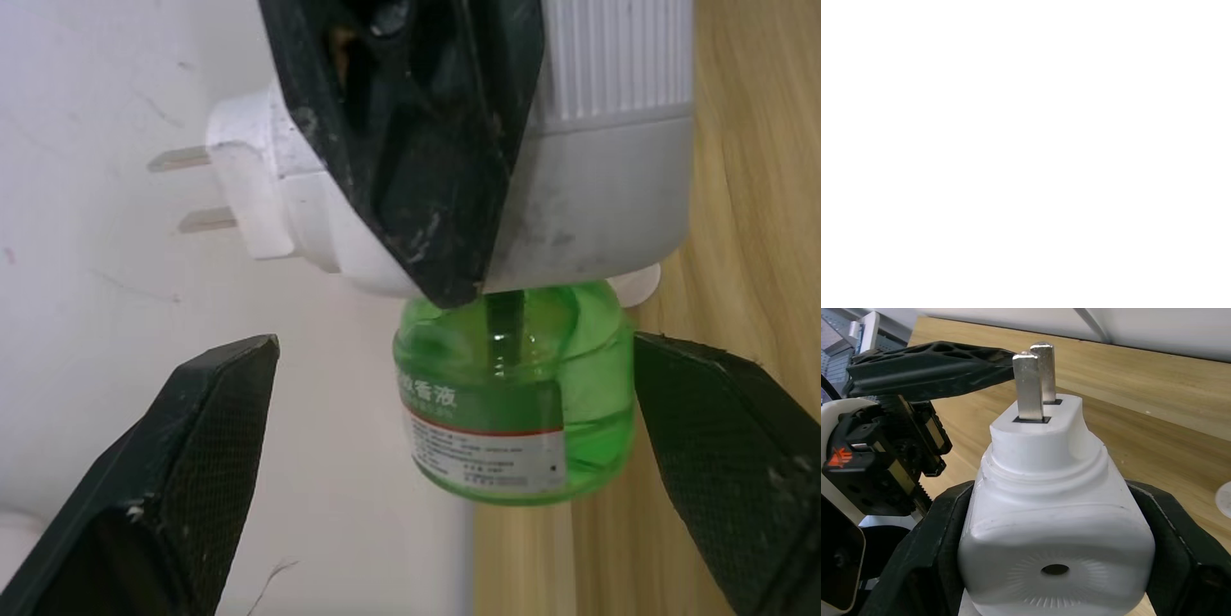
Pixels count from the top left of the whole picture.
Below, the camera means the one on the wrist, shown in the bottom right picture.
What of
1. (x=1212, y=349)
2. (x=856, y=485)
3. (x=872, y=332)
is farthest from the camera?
(x=872, y=332)

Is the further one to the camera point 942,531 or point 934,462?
point 934,462

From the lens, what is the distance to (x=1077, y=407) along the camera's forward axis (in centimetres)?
7.4

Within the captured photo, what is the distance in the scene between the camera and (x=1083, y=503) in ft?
0.20

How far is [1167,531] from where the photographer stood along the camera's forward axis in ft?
0.21

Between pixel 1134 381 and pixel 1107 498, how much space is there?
20.5 cm

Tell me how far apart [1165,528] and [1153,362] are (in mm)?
205

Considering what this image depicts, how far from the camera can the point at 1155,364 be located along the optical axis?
0.22 m

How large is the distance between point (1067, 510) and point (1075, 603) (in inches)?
1.38

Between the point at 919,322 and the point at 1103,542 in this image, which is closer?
the point at 1103,542

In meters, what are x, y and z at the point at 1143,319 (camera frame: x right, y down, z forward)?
(0.105, -0.126, 0.221)

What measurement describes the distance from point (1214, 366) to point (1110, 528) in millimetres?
208

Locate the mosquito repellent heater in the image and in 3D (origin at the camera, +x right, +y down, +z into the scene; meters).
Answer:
(1051,520), at (0.006, 0.015, 0.061)

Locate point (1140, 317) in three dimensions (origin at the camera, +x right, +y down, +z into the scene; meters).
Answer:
(0.103, -0.127, 0.221)

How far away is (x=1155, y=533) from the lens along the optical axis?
7.0 centimetres

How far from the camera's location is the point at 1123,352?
0.24 metres

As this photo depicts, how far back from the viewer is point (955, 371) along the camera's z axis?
0.296 feet

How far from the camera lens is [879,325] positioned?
2.490 feet
